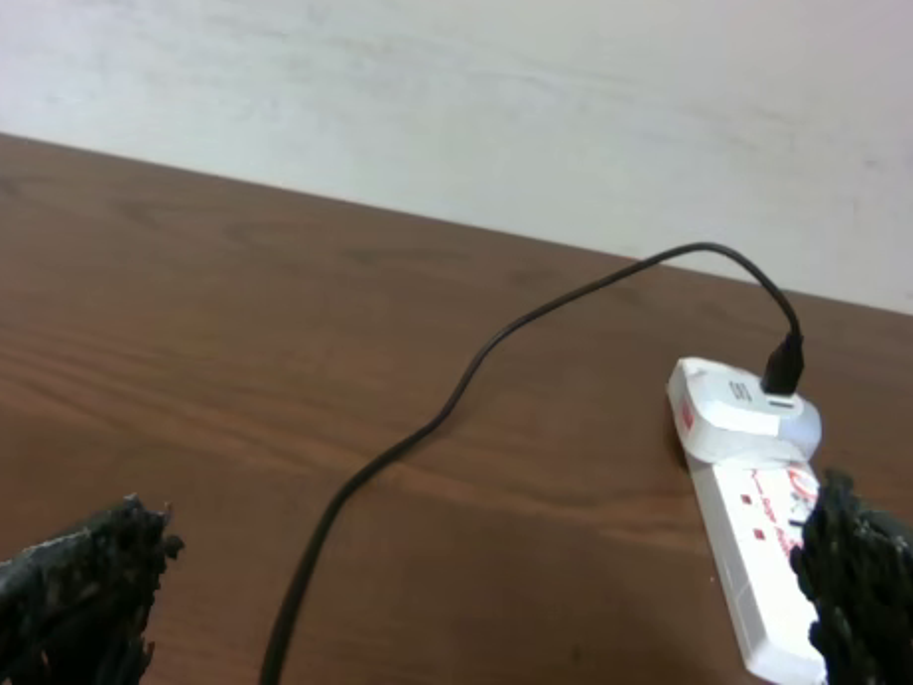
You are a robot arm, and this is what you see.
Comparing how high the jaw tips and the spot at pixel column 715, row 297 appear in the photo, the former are lower.
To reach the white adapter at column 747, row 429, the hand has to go right.
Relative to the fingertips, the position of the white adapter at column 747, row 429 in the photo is higher.
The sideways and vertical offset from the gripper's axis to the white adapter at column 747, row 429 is 14 centimeters to the right and 11 centimeters down.
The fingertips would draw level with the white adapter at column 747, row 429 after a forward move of 20 centimeters.
